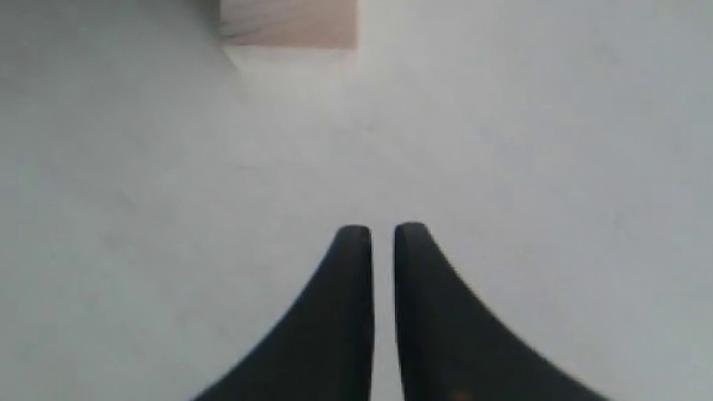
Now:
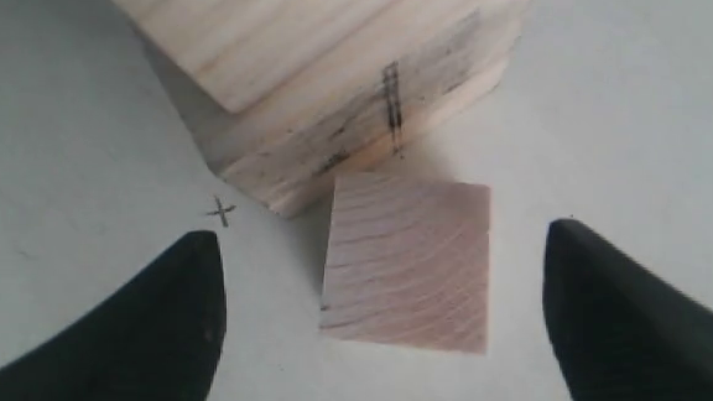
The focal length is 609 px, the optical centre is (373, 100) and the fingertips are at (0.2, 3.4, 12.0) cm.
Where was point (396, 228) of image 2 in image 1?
out of view
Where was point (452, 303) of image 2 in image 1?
[328, 14]
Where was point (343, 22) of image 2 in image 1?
out of view
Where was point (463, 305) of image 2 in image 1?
[337, 14]
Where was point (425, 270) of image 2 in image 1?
out of view
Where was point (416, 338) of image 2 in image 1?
[301, 42]
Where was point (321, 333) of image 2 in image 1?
[222, 45]
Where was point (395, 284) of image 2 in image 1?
[281, 2]
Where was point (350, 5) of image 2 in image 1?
out of view
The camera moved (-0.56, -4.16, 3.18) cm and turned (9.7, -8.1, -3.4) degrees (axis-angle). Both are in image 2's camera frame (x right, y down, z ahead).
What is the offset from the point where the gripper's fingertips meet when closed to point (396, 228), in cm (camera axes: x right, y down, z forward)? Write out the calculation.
Match in image 1: out of view, so can't triangulate
Depth by eye ~ 14.6 cm
Right of the camera = (x - centre x) * depth / focal length = (396 - 373) * 14.6 / 609 = 0.6 cm
Down from the camera = (y - centre y) * depth / focal length = (228 - 100) * 14.6 / 609 = 3.1 cm
From the fingertips = (right, down, depth) - fingertips = (0.6, 3.1, 14.6) - (0.2, 3.4, 12.0) = (0.4, -0.3, 2.6) cm
Would the fingertips close on that exact spot? no
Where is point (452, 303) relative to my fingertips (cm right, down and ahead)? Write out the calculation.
Match in image 1: (328, 14)
Lens distortion: small
Without the rotation = (328, 14) rotated by (-9.7, 8.1, 3.4) degrees = (416, 118)
Shift in y = 118 - 303 = -185 px
Pixels from centre = 118 - 100 = 18 px
Depth = (focal length * move down - pixels from centre * move ahead) / shift = (609 * (-4.16) - 18 * 3.18) / (-185) = (-2533.44 - 57.24) / (-185) = -2590.68 / (-185) = 14.0 cm
Right of the camera = (x - centre x) * depth / focal length = (452 - 373) * 14.0 / 609 = 1.8 cm
Down from the camera = (y - centre y) * depth / focal length = (303 - 100) * 14.0 / 609 = 4.7 cm
From the fingertips = (right, down, depth) - fingertips = (1.8, 4.7, 14.0) - (0.2, 3.4, 12.0) = (1.6, 1.3, 2.0) cm
Would the fingertips close on that exact spot? no
